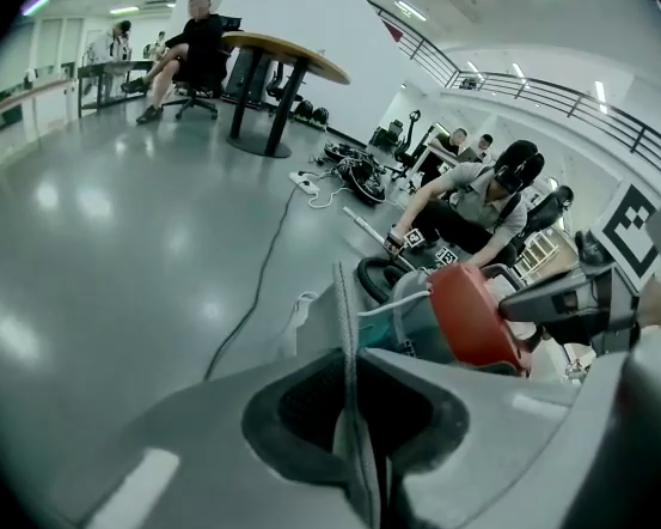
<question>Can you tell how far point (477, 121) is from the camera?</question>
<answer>Depth: 9.7 feet.</answer>
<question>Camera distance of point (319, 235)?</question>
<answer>Maybe 2.7 feet.</answer>
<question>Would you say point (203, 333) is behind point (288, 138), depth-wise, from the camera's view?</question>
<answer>No</answer>
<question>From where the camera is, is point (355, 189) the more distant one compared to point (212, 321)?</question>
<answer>Yes</answer>
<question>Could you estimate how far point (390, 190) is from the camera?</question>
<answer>Estimated at 6.3 feet.</answer>
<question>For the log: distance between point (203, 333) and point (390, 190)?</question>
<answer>Somewhere around 6.9 feet.</answer>
